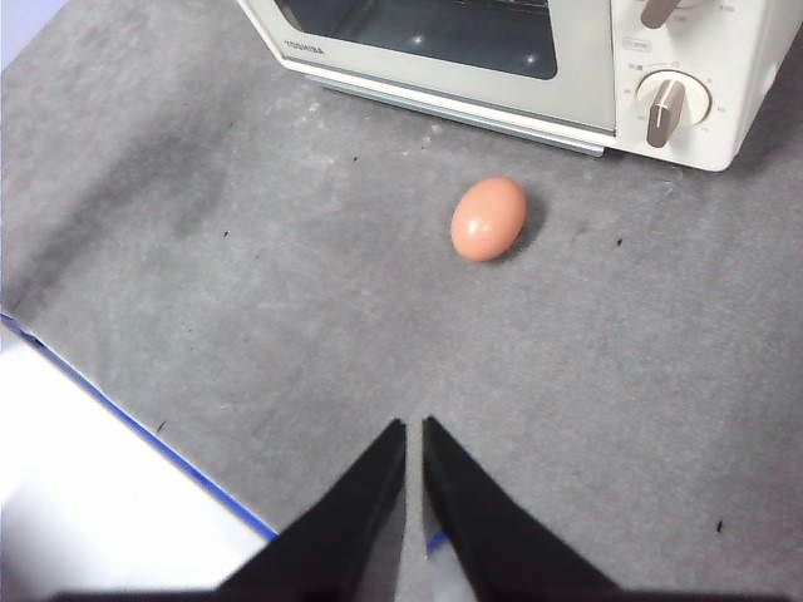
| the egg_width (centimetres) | 4.3 |
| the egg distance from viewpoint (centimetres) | 34.8 |
